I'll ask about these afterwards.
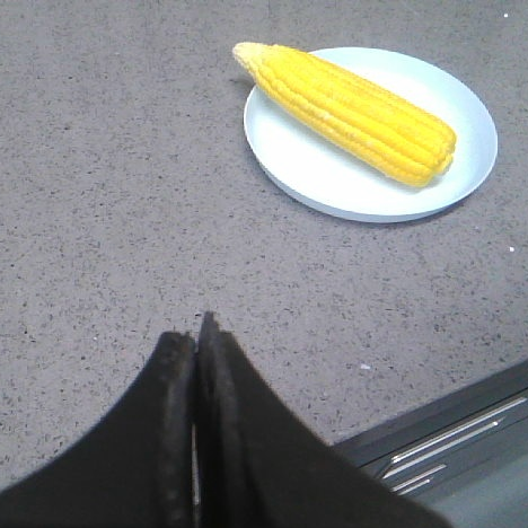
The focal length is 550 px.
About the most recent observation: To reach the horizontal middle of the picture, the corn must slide left.
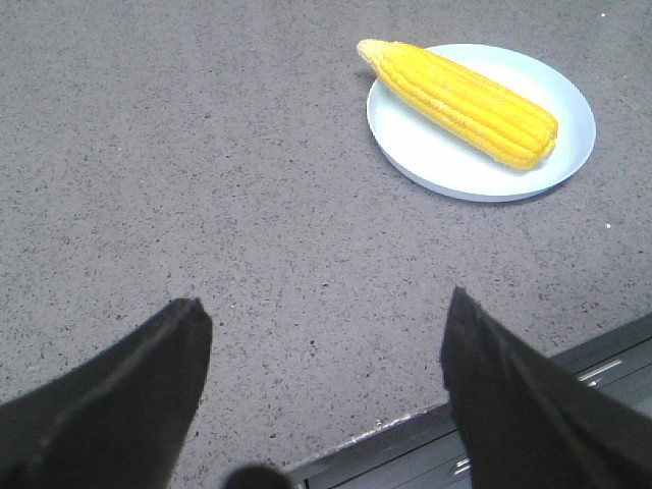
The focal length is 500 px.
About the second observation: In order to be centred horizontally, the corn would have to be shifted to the left.
